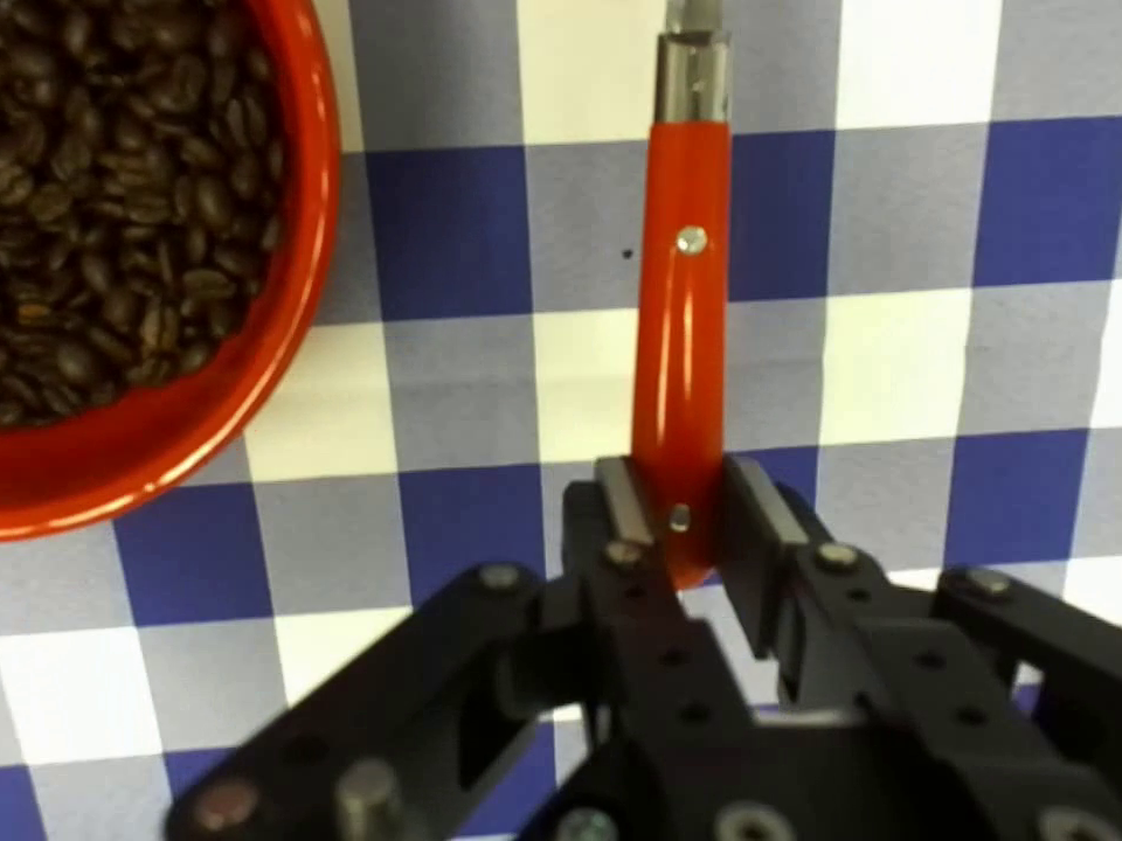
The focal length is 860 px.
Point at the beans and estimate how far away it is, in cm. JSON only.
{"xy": [27, 199], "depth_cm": 19.9}
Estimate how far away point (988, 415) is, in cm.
24.8
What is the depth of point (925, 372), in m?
0.243
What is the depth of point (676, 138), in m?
0.149
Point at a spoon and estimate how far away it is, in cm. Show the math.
Location: (680, 315)
Edges: (640, 292), (727, 295)
Apparent size = √((727 - 640)² + (295 - 292)²) = 87 px
True size ≈ 1.6 cm
Distance = focal length × true size / apparent size = 860 × 1.6 / 87 = 15.8 cm
